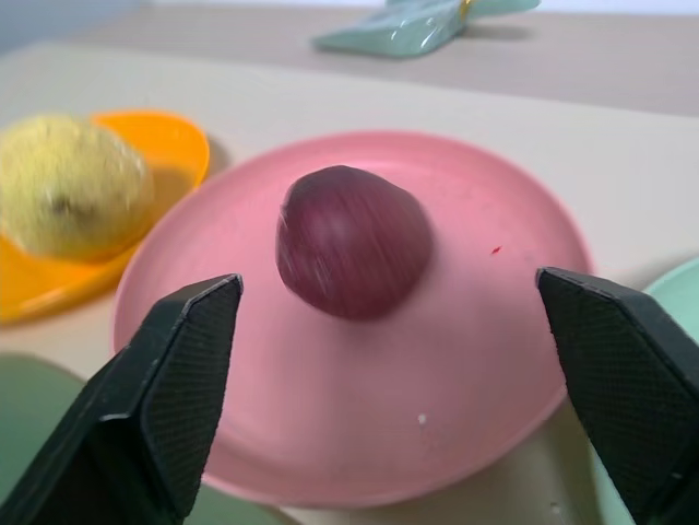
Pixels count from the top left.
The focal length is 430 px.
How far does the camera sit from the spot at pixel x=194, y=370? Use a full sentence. As far as I can tell, the spot at pixel x=194, y=370 is 73mm from the camera.
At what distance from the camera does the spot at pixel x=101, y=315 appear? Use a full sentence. The spot at pixel x=101, y=315 has a depth from the camera of 209mm.
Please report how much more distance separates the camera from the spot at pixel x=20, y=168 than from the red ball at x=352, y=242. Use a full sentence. The spot at pixel x=20, y=168 is farther from the camera than the red ball at x=352, y=242 by 38mm.
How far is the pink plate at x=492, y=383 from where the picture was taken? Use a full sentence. The pink plate at x=492, y=383 is at a depth of 147mm.
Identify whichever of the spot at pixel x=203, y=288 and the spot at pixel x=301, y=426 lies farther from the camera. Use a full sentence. Between the spot at pixel x=203, y=288 and the spot at pixel x=301, y=426, the object deeper in the scene is the spot at pixel x=301, y=426.
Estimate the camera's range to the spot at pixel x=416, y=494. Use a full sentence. From where the picture was taken, the spot at pixel x=416, y=494 is about 122mm away.
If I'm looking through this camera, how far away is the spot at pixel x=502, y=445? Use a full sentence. The z-distance from the camera to the spot at pixel x=502, y=445 is 125mm.
